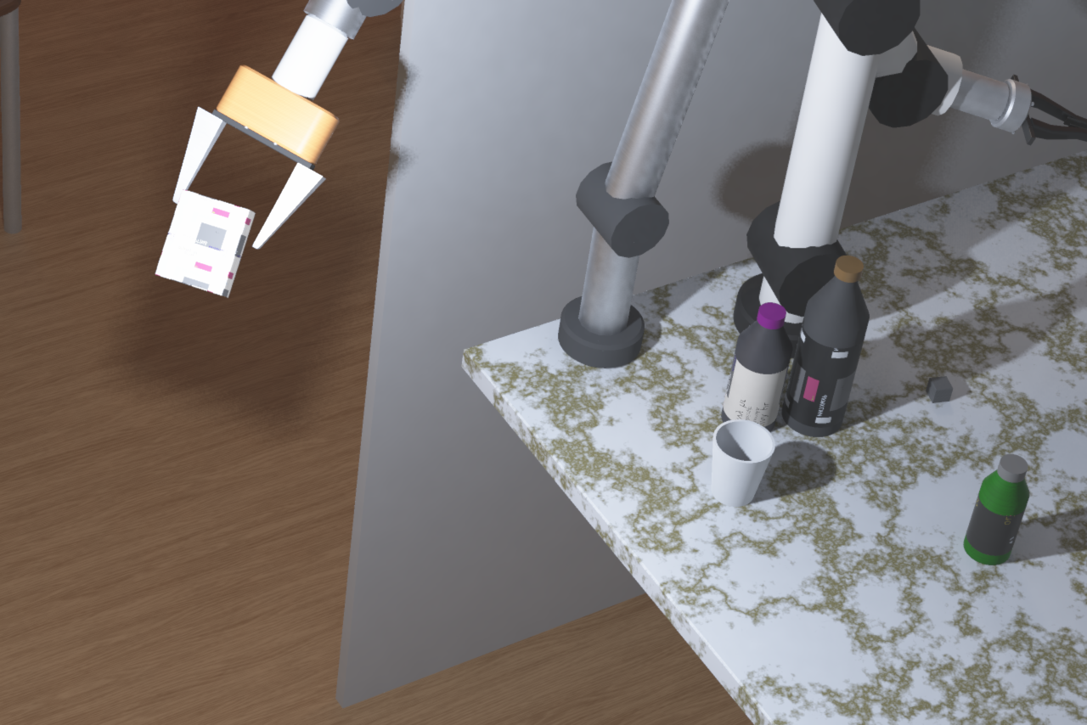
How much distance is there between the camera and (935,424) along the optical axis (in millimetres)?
3097

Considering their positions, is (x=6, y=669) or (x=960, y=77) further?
(x=6, y=669)

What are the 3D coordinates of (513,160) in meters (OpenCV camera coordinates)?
(-0.035, -0.235, 3.189)

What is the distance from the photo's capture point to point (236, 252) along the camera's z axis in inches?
106.47

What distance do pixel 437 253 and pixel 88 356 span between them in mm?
1114

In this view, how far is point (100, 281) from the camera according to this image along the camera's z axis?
4.302m

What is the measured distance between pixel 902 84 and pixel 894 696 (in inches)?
27.03

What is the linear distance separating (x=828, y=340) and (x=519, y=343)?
0.370 metres

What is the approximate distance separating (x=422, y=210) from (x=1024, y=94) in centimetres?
69.8

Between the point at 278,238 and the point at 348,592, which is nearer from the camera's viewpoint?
the point at 348,592

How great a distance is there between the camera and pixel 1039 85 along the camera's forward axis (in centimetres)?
366.3

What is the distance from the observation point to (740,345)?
117.46 inches

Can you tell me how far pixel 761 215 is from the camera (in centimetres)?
312.7

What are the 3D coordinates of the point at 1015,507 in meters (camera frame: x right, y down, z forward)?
(0.497, 0.153, 2.881)

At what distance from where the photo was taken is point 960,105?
3.074 m

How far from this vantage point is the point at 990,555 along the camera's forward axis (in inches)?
115.29

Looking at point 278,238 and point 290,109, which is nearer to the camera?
point 290,109
